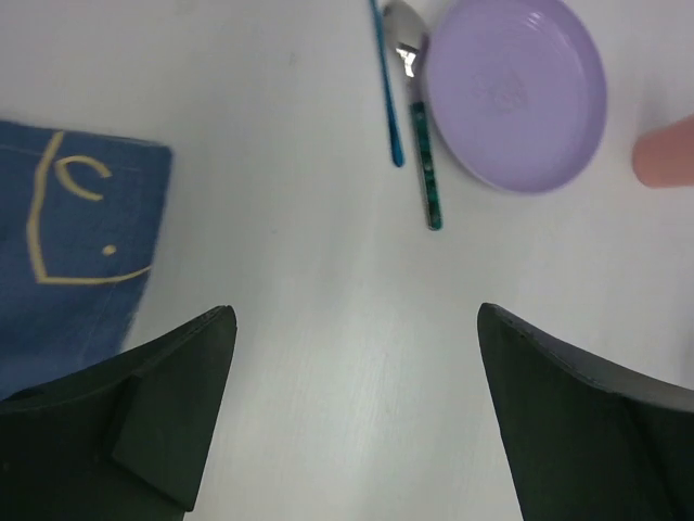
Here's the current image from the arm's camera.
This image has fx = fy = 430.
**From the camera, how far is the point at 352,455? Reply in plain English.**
It's about 361 millimeters away.

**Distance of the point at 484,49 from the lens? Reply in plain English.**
Its depth is about 408 millimeters.

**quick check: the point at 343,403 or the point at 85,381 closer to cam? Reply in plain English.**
It looks like the point at 85,381 is nearer.

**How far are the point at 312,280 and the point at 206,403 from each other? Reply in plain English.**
Around 234 millimeters.

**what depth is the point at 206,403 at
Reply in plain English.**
About 121 millimeters from the camera.

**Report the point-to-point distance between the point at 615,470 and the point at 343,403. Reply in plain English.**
307 millimeters or so.

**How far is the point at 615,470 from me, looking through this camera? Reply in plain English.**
Around 70 millimeters.

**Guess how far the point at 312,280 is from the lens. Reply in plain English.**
Roughly 354 millimeters.

